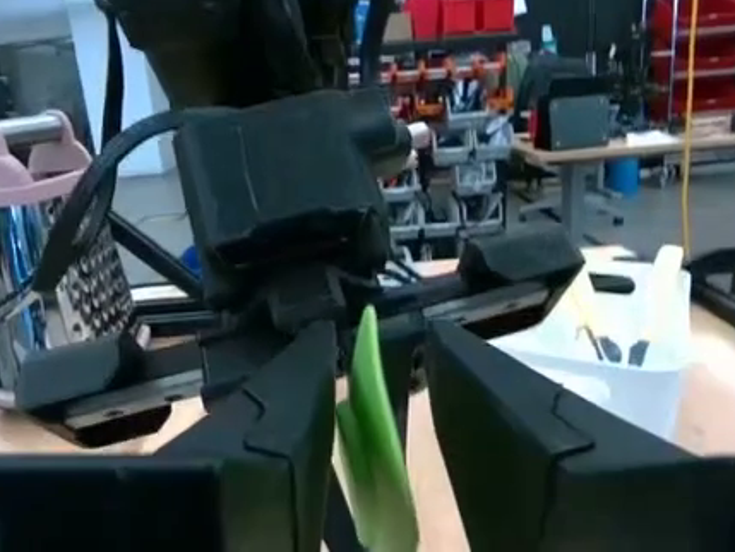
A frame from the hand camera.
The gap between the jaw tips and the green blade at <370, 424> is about 1.6 centimeters.
